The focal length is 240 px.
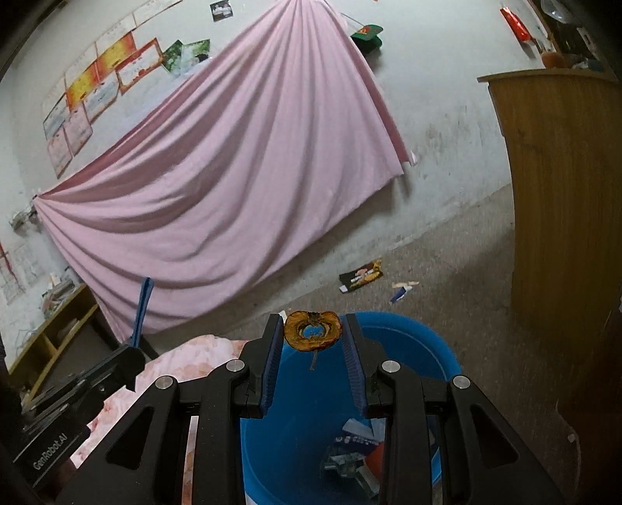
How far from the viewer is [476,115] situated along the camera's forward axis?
0.967 meters

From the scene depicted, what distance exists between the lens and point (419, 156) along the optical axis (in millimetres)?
1044

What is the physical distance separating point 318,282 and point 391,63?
1.213 m

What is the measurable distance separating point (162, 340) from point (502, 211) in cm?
215.4

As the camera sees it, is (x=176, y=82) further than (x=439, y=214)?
No

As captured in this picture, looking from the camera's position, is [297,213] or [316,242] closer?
[297,213]

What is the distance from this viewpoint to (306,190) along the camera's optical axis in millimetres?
966

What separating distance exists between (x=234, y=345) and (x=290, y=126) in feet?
2.793

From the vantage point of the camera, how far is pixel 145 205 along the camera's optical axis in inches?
34.44

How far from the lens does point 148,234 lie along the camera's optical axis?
932mm

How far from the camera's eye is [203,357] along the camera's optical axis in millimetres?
329

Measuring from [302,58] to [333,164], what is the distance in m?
0.514

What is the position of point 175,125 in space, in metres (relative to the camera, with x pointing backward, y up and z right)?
(-0.781, 0.564, -0.564)

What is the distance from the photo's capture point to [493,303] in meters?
0.653

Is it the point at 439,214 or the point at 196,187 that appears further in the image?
the point at 439,214

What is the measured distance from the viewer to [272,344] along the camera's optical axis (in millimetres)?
99

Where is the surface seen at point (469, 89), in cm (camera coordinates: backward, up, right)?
(-89.6, 100.6, 95.4)

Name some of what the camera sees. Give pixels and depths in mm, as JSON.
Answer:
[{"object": "dried fruit slice", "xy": [312, 331], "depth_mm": 121}, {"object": "blue bucket", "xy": [412, 342], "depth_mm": 244}]
